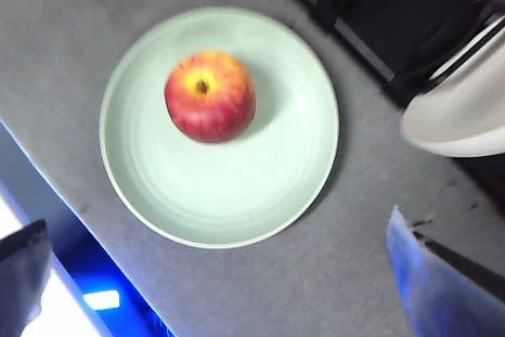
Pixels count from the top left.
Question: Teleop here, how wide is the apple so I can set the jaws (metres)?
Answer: 0.070

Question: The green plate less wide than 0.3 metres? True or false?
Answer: true

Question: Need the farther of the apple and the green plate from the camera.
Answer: green plate

